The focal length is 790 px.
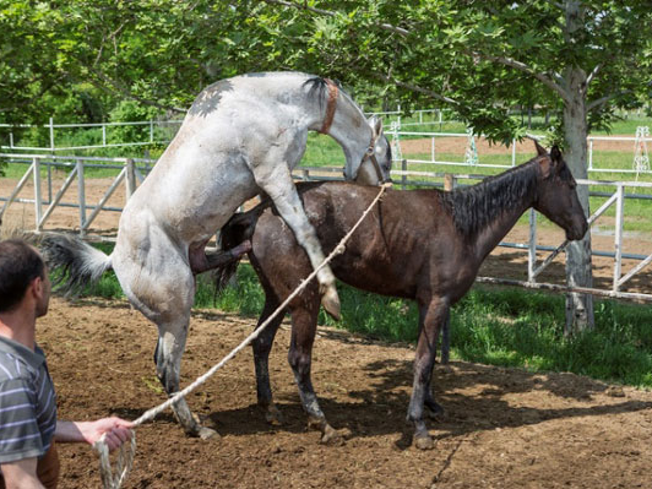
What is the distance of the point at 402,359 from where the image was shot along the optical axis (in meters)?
7.37

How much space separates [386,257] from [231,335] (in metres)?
2.92

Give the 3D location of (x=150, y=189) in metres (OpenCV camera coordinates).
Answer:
(-1.17, -0.37, 5.23)

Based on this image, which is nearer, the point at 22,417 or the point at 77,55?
the point at 22,417

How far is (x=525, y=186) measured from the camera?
585cm

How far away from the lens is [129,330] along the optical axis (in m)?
8.08

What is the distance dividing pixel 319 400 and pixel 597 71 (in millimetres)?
4119

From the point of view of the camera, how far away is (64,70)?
33.6 ft

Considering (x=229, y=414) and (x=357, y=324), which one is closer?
(x=229, y=414)

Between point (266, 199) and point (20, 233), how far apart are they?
7.52ft

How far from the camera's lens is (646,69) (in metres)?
7.06

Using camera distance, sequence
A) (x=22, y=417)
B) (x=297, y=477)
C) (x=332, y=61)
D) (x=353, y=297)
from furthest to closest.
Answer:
(x=353, y=297) > (x=332, y=61) > (x=297, y=477) > (x=22, y=417)

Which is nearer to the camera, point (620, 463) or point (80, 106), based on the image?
point (620, 463)

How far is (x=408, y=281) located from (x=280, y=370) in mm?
1843

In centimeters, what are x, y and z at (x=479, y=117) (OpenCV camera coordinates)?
(143, -118, 734)

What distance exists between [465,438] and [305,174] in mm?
4972

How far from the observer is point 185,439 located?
5285mm

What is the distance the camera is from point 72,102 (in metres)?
27.4

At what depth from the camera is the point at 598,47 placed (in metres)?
6.89

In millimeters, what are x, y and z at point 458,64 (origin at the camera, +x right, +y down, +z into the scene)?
(1315, -1782, 7815)

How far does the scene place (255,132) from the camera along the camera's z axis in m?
5.11

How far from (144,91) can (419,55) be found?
3843 millimetres

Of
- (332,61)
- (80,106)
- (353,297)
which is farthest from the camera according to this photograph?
(80,106)
